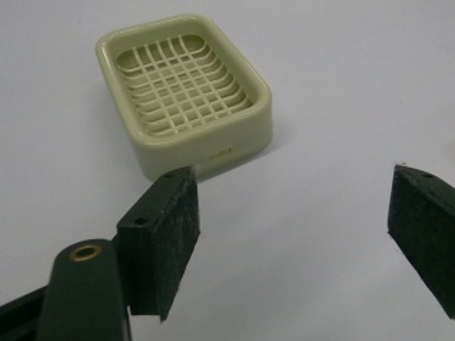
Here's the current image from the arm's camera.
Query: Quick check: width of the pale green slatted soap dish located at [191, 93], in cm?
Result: 8.3 centimeters
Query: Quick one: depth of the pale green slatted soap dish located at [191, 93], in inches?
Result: 8.2 inches
